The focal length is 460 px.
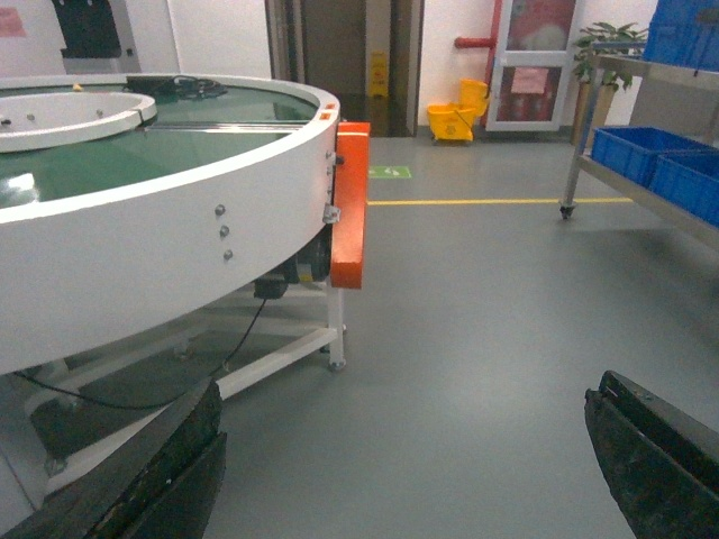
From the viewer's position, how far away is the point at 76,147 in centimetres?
105.1

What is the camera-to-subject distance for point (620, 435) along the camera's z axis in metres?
0.09

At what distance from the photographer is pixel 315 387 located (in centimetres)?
148.3

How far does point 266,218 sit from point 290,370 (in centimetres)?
79.3

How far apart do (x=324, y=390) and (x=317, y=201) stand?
0.68m

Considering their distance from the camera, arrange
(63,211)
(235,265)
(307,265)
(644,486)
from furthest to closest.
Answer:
(307,265), (235,265), (63,211), (644,486)

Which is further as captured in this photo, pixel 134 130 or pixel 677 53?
pixel 677 53

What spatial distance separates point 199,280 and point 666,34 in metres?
2.30

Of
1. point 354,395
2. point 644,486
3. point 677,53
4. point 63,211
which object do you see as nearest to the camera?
point 644,486

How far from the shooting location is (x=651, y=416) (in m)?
0.08

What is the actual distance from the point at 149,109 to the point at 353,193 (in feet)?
2.20

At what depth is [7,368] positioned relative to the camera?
66.3 centimetres

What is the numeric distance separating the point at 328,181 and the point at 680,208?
151.5 centimetres

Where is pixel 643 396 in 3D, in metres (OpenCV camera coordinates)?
(0.055, 0.024, 0.092)

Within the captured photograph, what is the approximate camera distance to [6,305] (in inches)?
24.94

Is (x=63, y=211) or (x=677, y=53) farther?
(x=677, y=53)

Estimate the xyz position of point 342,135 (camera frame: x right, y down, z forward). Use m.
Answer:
(-0.073, -0.367, 1.146)

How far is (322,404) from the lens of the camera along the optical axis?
4.669 ft

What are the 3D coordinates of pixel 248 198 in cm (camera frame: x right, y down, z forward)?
(-22.6, -15.3, 84.2)

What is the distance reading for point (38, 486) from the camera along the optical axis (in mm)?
935

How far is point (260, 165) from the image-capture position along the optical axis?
844 millimetres

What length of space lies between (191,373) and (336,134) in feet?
3.03

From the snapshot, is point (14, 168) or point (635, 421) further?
point (14, 168)
